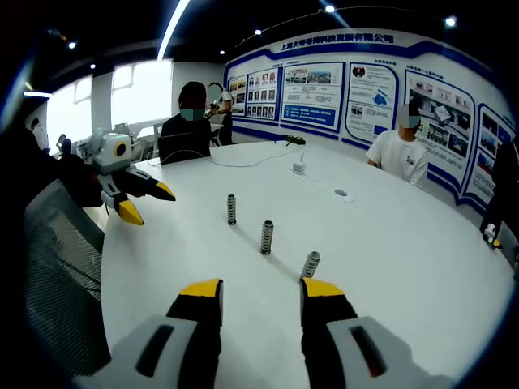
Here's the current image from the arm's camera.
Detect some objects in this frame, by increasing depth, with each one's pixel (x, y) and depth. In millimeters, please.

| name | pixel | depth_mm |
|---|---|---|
| metal spring | [313, 258] | 181 |
| metal spring | [268, 226] | 231 |
| metal spring | [231, 200] | 293 |
| black mesh chair | [157, 127] | 1213 |
| framed wall poster | [372, 94] | 1448 |
| framed wall poster | [312, 96] | 2169 |
| black mesh chair | [214, 140] | 2310 |
| framed wall poster | [263, 87] | 2922 |
| framed wall poster | [237, 86] | 3619 |

